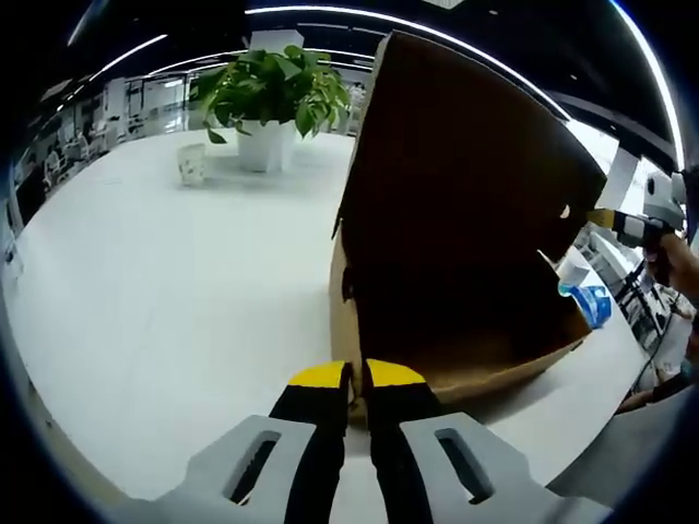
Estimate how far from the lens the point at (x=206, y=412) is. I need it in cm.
12.9
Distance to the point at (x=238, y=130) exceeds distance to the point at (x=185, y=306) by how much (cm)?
16.4
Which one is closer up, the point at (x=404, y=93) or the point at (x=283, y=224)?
point at (x=404, y=93)
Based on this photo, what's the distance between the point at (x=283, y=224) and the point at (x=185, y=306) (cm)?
19.2
